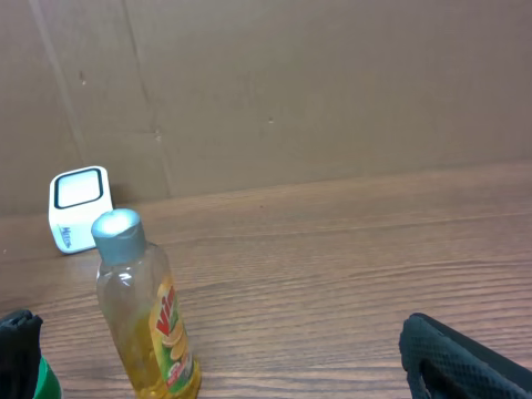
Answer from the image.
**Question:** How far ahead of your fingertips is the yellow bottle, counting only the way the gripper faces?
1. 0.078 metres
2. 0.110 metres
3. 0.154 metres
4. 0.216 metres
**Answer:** 2

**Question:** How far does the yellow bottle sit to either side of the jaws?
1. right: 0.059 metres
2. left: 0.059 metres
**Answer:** 2

